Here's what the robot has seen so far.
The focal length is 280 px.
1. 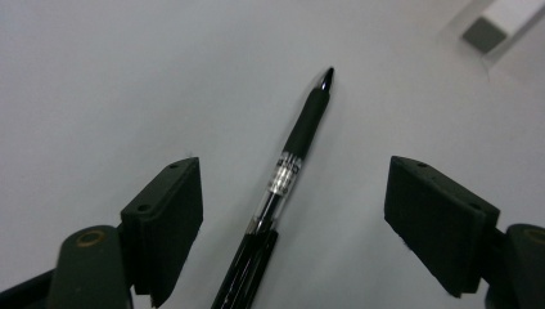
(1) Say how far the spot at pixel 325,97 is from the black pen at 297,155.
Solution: 3.5 cm
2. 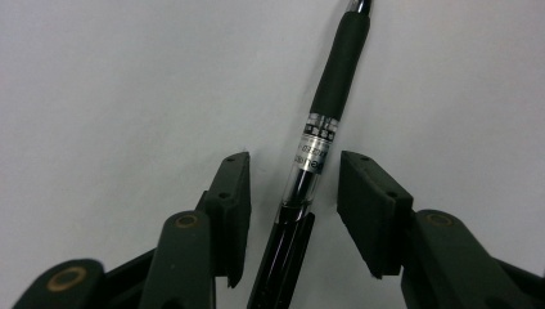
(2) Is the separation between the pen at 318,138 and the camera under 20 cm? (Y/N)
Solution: Y
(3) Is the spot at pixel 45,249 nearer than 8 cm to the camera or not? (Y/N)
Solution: N
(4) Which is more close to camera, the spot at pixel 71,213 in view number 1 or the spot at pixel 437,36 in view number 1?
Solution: the spot at pixel 71,213 in view number 1
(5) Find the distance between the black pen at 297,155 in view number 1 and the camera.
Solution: 13.7 cm
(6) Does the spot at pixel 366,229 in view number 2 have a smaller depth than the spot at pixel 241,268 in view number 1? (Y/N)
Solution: Y
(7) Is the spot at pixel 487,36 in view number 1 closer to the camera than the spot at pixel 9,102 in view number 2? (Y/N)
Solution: N
